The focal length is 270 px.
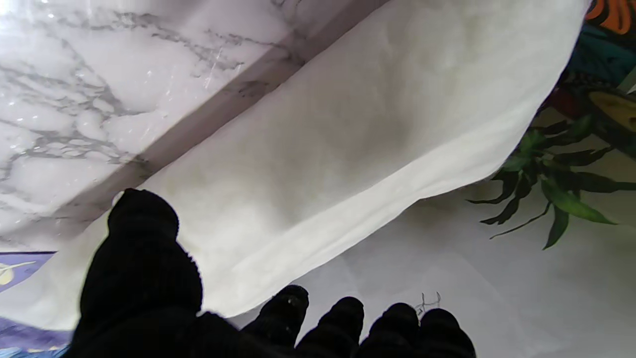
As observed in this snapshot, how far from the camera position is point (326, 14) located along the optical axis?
0.17 metres

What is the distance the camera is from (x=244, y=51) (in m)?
0.17

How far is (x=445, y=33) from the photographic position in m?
0.15

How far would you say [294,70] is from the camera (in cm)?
19.3

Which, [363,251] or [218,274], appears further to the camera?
[363,251]

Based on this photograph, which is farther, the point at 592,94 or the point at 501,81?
the point at 592,94

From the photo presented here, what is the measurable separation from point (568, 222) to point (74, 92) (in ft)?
2.41

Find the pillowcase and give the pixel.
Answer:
(56,292)

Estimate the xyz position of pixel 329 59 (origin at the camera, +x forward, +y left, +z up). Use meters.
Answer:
(0.164, -0.010, 0.078)

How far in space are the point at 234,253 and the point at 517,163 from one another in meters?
0.65

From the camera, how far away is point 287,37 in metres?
0.17

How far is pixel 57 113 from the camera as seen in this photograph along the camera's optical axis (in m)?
0.15

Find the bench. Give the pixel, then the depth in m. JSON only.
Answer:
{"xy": [99, 89], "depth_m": 0.151}

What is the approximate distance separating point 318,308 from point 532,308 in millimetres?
420

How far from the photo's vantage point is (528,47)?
0.15m

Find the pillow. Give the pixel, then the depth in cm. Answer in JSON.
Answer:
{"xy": [347, 139], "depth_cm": 17.4}

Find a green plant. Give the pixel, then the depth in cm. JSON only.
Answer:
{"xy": [551, 189], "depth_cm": 55.1}

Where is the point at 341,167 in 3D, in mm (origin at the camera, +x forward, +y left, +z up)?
(182, -19, 15)

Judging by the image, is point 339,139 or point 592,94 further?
point 592,94

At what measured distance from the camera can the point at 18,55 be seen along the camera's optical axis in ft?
0.41
